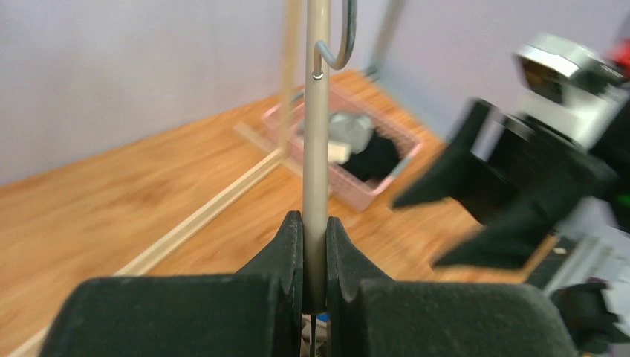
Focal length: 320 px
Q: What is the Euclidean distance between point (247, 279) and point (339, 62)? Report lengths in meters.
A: 0.10 m.
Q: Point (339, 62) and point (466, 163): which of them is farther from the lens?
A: Point (466, 163).
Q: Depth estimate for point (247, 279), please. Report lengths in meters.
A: 0.04 m.
